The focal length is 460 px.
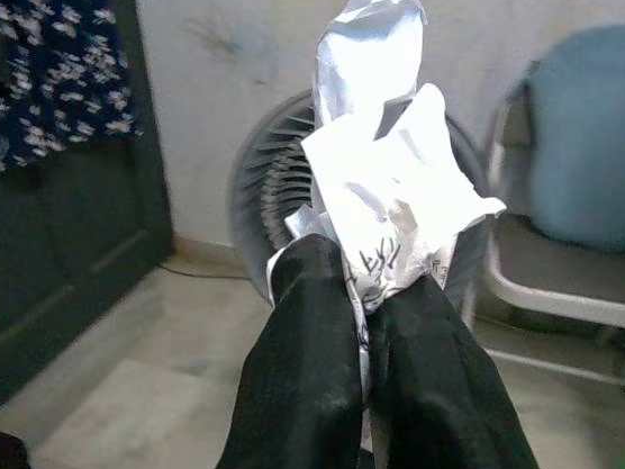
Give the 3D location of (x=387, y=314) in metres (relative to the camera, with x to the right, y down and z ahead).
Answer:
(0.011, 0.012, 0.069)

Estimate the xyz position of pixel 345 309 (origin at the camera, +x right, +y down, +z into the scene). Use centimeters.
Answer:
(0.5, 1.1, 6.7)

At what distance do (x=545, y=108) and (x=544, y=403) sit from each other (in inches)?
25.45

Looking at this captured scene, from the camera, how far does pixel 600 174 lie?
90.1 cm

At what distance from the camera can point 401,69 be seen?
3.91 inches

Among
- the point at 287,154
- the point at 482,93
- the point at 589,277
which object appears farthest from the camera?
the point at 482,93

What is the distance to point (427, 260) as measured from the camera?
0.077 m

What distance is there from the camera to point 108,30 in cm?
103.2

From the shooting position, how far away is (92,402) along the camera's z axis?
103.2cm

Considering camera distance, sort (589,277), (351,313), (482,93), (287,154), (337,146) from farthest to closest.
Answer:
(482,93)
(589,277)
(287,154)
(337,146)
(351,313)

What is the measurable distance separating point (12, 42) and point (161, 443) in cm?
84.5

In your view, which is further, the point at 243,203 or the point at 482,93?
the point at 482,93

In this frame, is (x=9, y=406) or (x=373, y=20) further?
(x=9, y=406)

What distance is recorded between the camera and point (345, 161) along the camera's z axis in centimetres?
8.8

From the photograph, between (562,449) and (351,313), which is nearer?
(351,313)

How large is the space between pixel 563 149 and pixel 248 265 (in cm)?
74.2

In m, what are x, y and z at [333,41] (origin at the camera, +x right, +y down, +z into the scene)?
(0.004, -0.042, 0.100)

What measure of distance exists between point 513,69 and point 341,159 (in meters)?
1.080

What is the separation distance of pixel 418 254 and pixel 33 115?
106.5 centimetres

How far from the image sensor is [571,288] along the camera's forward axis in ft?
2.686

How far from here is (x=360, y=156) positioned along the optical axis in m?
0.089

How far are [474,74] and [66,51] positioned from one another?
90.5 cm

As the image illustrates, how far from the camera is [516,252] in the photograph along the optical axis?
3.019 feet
